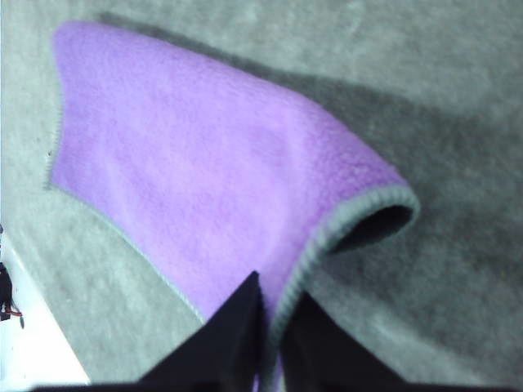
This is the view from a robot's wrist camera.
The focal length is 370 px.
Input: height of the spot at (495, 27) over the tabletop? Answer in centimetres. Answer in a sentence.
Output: It's 0.0 cm up.
